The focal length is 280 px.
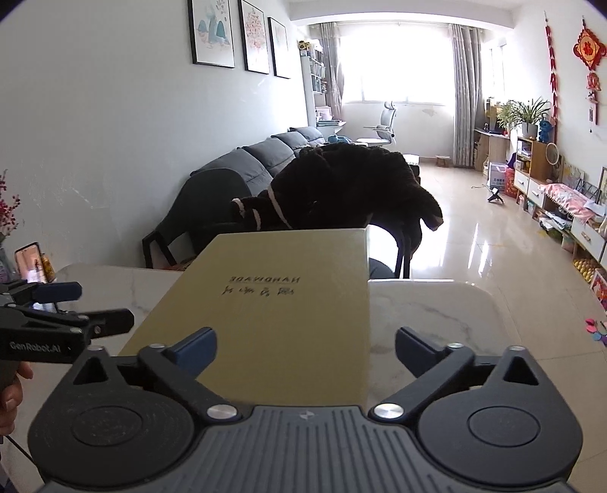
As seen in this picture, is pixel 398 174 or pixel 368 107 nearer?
pixel 398 174

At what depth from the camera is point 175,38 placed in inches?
40.04

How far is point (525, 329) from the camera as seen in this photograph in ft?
3.80

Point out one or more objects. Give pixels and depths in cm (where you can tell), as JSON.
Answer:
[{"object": "phone", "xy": [32, 266]}, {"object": "grey sofa", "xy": [258, 159], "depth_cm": 180.8}, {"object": "black garment", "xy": [342, 190], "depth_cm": 91.6}]

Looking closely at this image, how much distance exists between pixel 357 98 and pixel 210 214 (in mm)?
3873

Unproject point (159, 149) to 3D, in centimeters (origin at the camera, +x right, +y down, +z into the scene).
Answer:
(-68.4, -52.3, 111.2)

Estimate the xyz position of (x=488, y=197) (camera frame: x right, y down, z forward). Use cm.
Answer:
(215.3, -77.3, 281.0)

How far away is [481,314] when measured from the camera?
1.219ft

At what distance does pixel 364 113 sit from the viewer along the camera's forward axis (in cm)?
407.9

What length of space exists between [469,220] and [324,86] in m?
2.98

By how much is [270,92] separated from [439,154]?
3.06 meters

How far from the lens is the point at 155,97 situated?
1015 millimetres

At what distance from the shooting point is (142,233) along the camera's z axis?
107.0 cm

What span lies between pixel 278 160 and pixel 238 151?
0.37 meters

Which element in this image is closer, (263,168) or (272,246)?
(272,246)

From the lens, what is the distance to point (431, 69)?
3.33m

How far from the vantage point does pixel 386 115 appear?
12.304 feet
